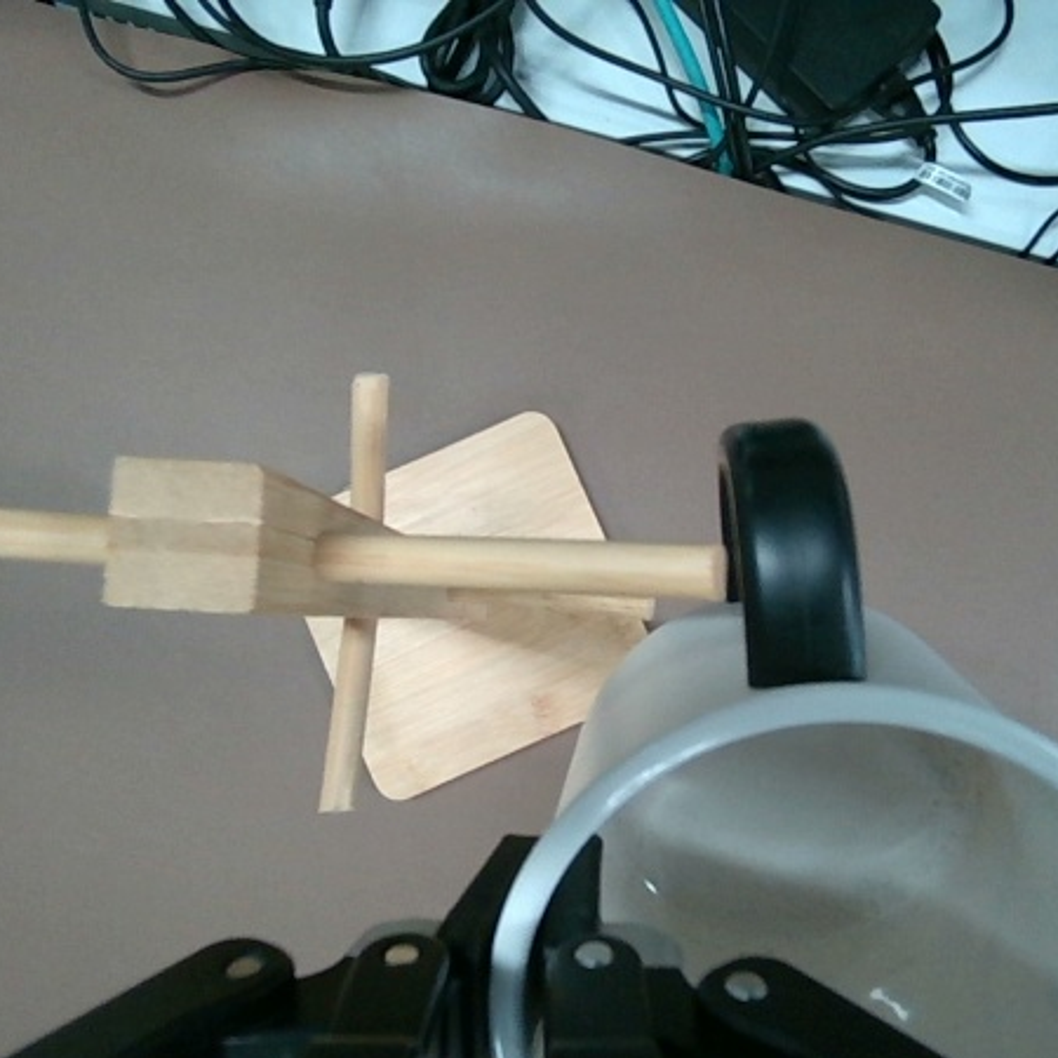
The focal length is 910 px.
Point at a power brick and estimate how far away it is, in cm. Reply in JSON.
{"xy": [824, 50], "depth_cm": 48.5}
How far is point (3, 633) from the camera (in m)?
0.484
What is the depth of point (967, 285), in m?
0.495
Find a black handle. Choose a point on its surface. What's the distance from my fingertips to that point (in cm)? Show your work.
Where the fingertips would meet: at (538, 918), depth ~ 16.4 cm
Black handle: at (795, 551), depth ~ 12.8 cm
Ahead = object depth - fingertip depth = 12.8 - 16.4 = -3.6 cm
Right of the fingertips ~ 3.8 cm
Down from the fingertips ~ -6.5 cm
Total distance = sqrt(ahead**2 + right**2 + down**2) = sqrt((-3.6)**2 + 3.8**2 + (-6.5)**2) = 8.3 cm
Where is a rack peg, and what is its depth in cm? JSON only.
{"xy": [516, 567], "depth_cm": 16.3}
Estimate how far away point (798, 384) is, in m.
0.492
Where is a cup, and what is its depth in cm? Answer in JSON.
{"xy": [896, 918], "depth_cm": 19.4}
